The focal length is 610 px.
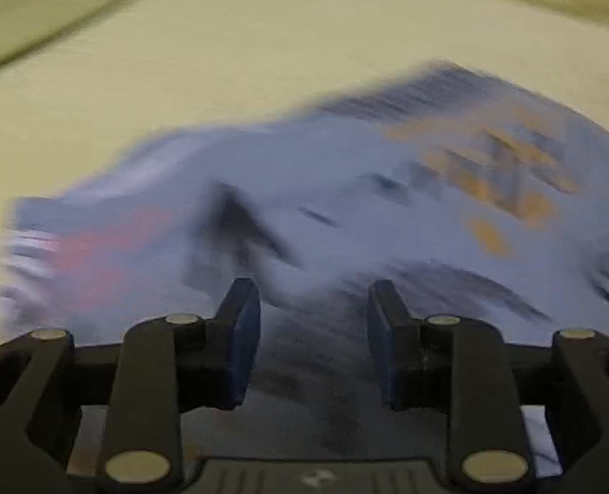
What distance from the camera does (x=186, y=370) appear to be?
101 mm

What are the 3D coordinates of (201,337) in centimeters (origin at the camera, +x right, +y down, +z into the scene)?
(-1.8, 1.6, 10.7)

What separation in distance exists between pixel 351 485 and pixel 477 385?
0.028 metres

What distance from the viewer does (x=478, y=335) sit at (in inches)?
3.98

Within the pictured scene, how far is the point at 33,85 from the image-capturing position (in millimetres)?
366

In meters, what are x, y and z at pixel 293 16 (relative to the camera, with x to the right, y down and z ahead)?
(-0.009, -0.180, 0.465)

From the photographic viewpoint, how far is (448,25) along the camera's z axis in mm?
476

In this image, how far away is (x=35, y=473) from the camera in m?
0.062

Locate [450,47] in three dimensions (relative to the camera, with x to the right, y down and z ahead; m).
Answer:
(0.113, -0.150, 0.448)

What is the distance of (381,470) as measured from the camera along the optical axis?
0.219 feet

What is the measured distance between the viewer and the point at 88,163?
309 mm

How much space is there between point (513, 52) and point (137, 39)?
0.941ft

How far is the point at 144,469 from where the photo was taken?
0.067m

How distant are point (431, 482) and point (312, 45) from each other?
1.331 feet

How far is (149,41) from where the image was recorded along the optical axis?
418mm
